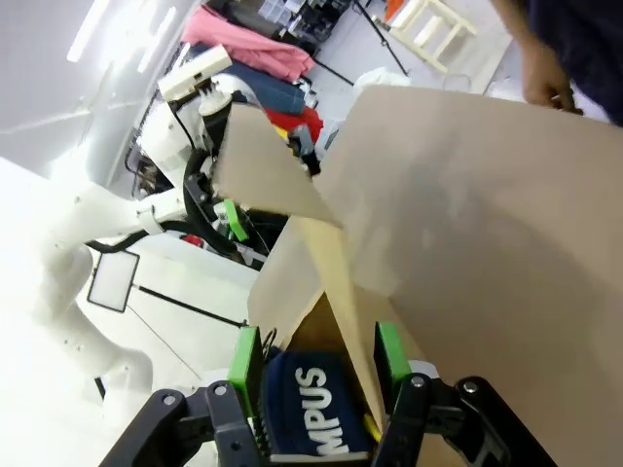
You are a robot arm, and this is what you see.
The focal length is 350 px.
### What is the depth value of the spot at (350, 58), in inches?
161.1 in.

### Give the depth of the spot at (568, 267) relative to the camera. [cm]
21.4 cm.

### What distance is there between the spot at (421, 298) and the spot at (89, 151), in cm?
472.2 cm.

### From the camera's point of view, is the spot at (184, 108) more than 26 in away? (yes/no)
No.

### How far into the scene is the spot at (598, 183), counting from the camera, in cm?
20.7 cm.

